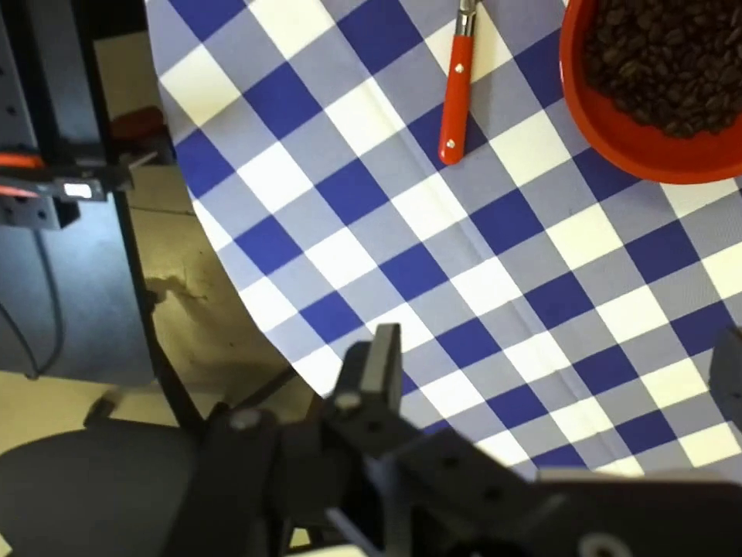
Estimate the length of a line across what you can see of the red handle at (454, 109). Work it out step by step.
Actual size ~ 8.6 cm
Opposite edges: (449, 164), (462, 37)
Size in pixels = sqrt((462 - 449)**2 + (164 - 37)**2) = 128 px
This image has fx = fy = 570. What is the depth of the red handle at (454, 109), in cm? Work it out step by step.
Distance from the camera = focal length * actual size / size in pixels = 570 * 8.6 / 128 = 38.3 cm
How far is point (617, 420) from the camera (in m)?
0.527
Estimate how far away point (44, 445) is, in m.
1.157
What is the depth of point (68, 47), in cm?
37.1
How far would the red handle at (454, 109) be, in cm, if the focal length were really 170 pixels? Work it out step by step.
Distance from the camera = focal length * actual size / size in pixels = 170 * 8.6 / 128 = 11.4 cm
